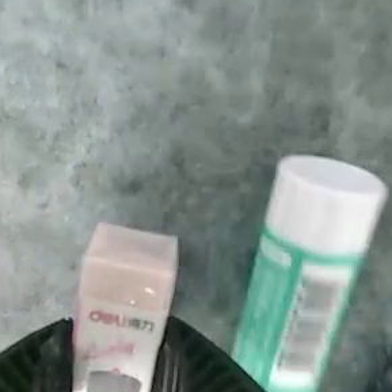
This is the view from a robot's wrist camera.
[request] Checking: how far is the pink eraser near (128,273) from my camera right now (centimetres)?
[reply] 11.1
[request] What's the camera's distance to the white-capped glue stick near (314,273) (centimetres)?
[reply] 11.9
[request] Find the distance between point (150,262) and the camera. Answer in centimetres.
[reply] 11.3
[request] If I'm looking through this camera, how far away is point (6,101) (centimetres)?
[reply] 12.4
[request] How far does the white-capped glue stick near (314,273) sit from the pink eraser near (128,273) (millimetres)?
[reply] 36
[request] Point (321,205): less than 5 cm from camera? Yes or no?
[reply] No
